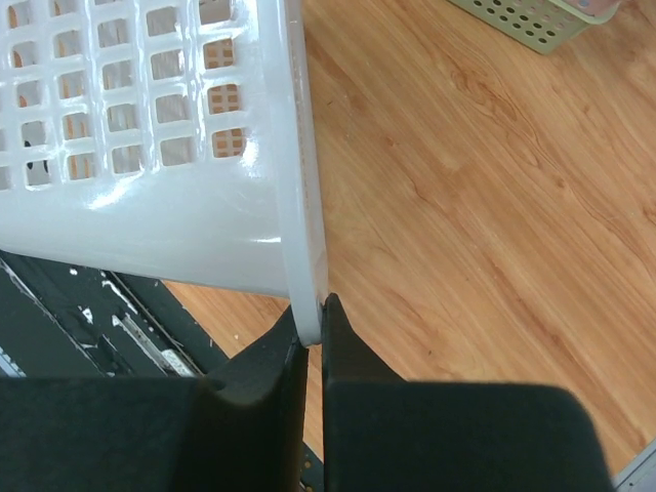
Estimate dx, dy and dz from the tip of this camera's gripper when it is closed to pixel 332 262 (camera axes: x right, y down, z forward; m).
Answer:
(0.008, -0.002, 0.288)

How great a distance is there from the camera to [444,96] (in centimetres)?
44.6

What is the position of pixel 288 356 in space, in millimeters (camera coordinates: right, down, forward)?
(-8, 22, 90)

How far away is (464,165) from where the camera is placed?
1.460 ft

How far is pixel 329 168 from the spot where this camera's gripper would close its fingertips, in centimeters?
30.6

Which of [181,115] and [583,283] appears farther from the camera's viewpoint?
[583,283]

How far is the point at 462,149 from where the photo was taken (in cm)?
44.5

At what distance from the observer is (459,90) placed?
0.447 m

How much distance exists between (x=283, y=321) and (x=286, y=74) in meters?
0.061

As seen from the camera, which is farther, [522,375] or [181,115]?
[522,375]

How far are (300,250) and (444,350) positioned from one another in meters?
0.365

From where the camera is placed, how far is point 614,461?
44.3 centimetres

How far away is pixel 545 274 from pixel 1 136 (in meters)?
0.453

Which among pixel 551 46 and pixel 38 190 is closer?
pixel 38 190

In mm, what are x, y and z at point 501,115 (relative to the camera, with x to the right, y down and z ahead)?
(179, -135, 448)

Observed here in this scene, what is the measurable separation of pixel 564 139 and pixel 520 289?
162 millimetres

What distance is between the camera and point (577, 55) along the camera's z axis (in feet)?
1.484

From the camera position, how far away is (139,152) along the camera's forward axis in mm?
123

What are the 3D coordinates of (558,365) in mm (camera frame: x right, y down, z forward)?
(235, 122, 443)

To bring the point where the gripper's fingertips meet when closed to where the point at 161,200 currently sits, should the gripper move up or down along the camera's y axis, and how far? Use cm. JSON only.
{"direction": "up", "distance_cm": 3.1}

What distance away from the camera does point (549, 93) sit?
0.450 meters

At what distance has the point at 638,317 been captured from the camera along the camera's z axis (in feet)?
1.470

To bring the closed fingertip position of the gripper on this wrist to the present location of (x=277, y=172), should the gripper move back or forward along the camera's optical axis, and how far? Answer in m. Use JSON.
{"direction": "back", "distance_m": 0.037}

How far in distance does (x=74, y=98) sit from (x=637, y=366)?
53.4cm

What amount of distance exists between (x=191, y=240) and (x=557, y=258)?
1.389ft
